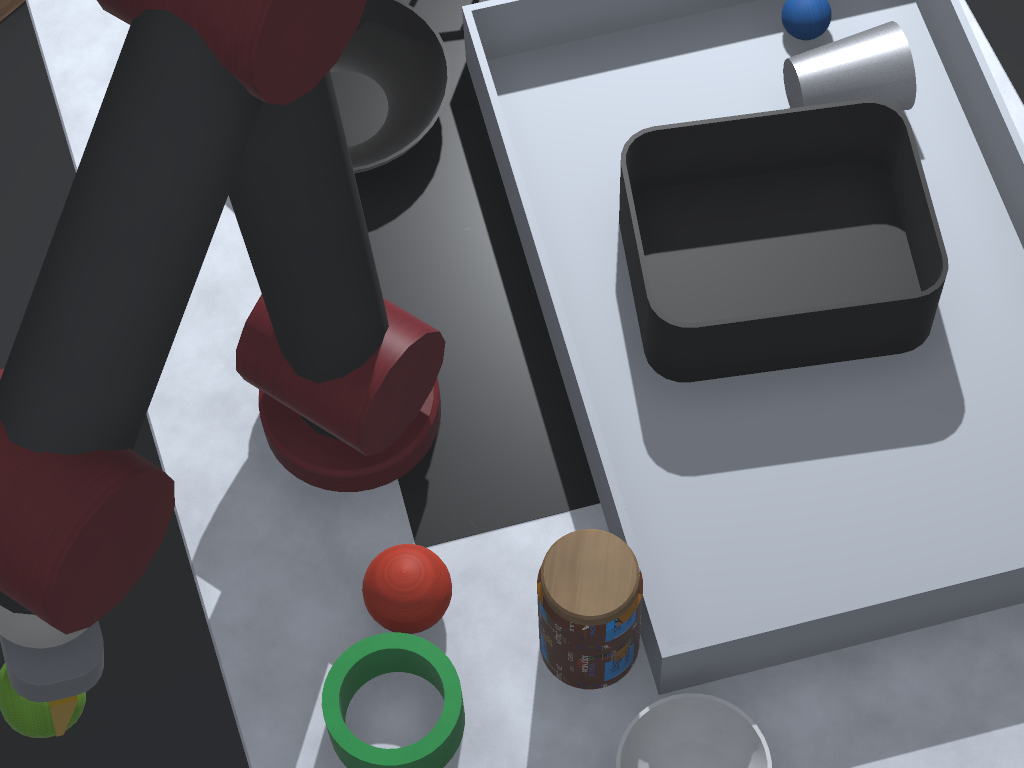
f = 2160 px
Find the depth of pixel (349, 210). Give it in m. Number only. 1.40
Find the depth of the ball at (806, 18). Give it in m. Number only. 1.83
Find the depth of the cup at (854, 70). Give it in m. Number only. 1.77
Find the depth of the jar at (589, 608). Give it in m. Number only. 1.48
